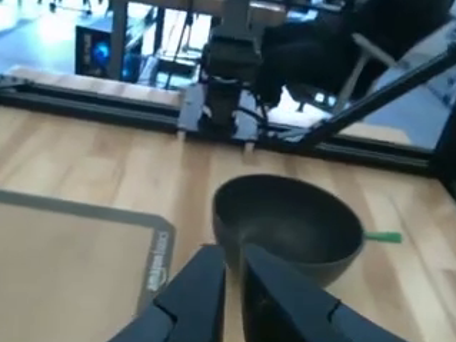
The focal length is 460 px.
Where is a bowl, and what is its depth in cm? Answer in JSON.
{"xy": [279, 213], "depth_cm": 51.4}
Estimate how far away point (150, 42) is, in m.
2.980
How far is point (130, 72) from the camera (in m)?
2.763
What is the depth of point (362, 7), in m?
1.924
